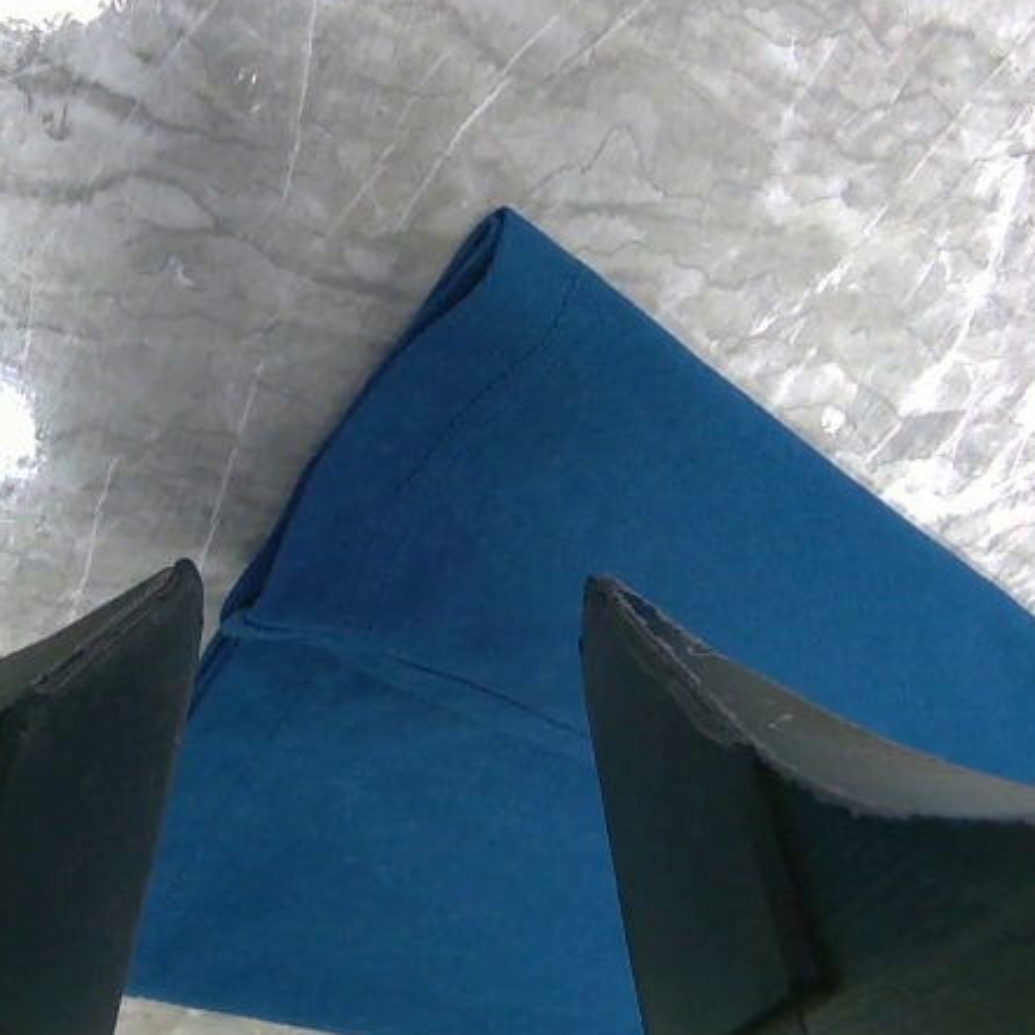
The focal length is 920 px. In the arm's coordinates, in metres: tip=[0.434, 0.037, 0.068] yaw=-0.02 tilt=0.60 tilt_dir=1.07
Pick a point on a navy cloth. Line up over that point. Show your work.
Navy cloth: pixel (385, 862)
Spot straight below the gripper: (333, 496)
Gap right in the image ≈ 0.013 m
Gap up in the image ≈ -0.110 m
Image right, in the arm's axes = (cos(yaw), sin(yaw)) = (cos(-0.02), sin(-0.02)) = (1.000, -0.020)
Image up, in the arm's axes = (-sin(yaw), cos(yaw)) = (0.020, 1.000)
Move = gap right · image right + gap up · image up = 0.013 · (1.000, -0.020) + (-0.110) · (0.020, 1.000) = (0.011, -0.110) m
Target = tip + move = (0.434, 0.037) + (0.011, -0.110) = (0.445, -0.073) m
Distance to move = √(0.011² + (-0.110)²) = 0.111 m
Lined up to begin with (within 0.02 m)? 0.111 ≥ 0.02, so no
